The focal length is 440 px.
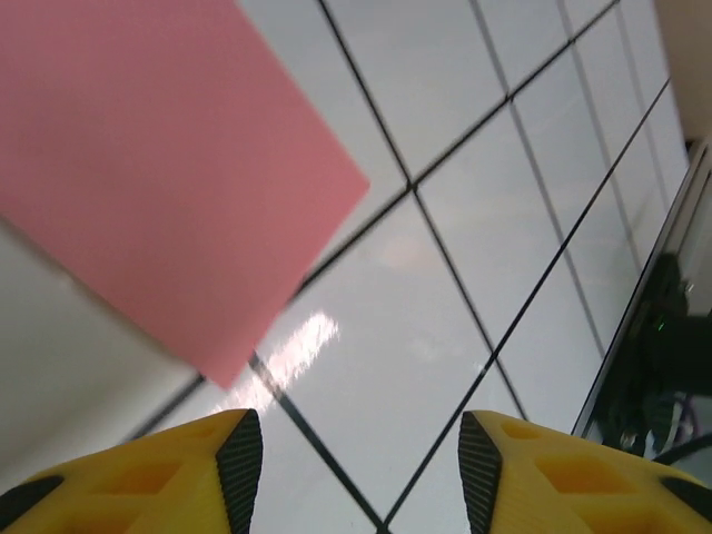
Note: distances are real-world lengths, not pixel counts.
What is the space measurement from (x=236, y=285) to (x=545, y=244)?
0.661 feet

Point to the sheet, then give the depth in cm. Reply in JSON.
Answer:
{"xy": [156, 167], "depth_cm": 12.5}

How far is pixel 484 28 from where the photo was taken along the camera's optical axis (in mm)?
232

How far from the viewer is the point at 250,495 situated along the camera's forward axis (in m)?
0.087

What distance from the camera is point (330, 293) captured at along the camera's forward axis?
0.536 ft

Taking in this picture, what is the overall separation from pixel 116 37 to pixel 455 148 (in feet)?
0.485

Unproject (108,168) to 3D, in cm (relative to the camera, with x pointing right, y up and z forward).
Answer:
(-6.6, 2.7, 11.7)

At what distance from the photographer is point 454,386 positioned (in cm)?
20.7

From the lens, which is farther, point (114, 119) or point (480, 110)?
point (480, 110)

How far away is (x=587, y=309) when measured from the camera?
30.3 cm

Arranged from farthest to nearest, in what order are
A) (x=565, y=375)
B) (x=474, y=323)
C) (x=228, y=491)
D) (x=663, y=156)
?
(x=663, y=156) > (x=565, y=375) > (x=474, y=323) > (x=228, y=491)

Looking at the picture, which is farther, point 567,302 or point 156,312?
point 567,302

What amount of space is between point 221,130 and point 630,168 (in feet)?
1.165

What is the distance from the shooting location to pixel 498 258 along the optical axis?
23.4 centimetres

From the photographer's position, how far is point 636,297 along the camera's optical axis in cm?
36.3

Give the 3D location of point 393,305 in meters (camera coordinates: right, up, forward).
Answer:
(0.016, -0.015, 0.183)

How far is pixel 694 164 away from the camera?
1.601ft

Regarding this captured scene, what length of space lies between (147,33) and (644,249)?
406 millimetres
